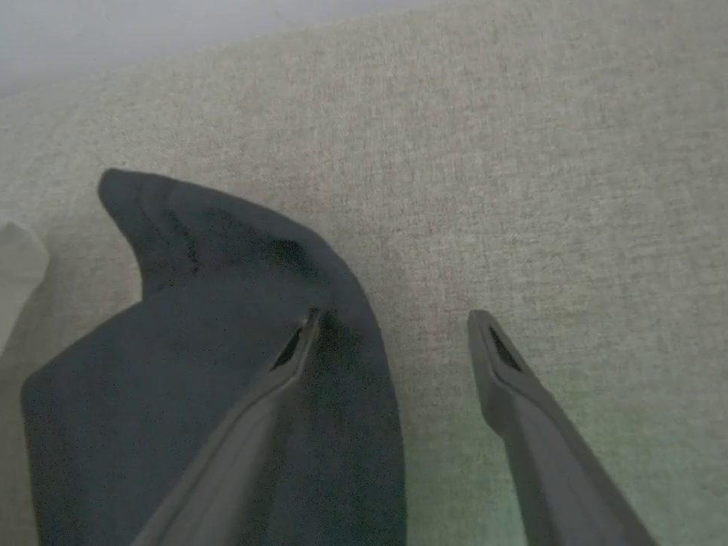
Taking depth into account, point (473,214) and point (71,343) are 16 cm apart.
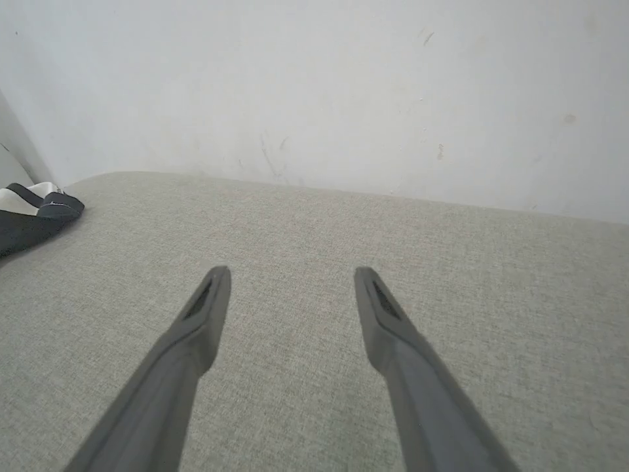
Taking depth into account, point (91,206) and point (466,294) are 40 cm apart.
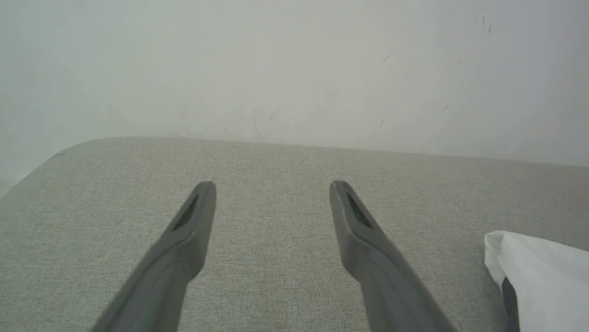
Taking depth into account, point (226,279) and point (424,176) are 30 cm apart.
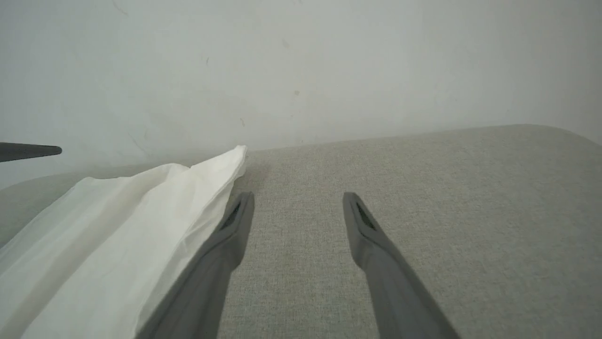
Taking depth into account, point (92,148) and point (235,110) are 39 cm apart.
